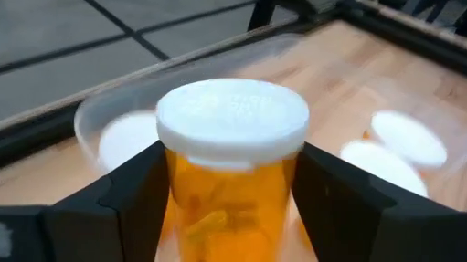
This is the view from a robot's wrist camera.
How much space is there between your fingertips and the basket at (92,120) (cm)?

Approx. 15.5 cm

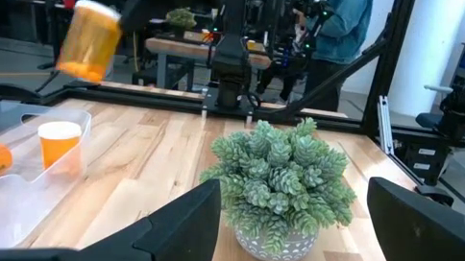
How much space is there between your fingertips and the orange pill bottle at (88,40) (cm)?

Approx. 25.8 cm

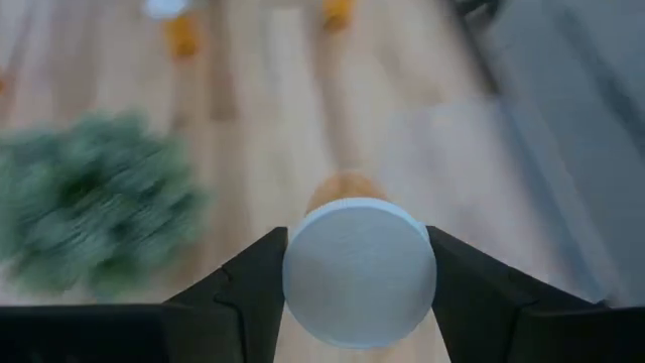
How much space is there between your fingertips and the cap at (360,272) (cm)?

Approx. 1.7 cm

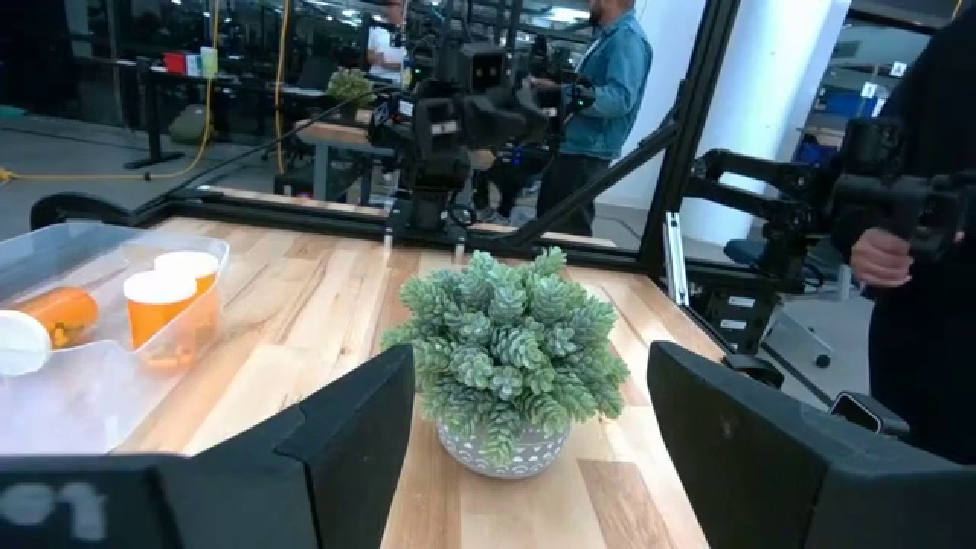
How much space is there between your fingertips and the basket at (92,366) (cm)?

Approx. 29.0 cm

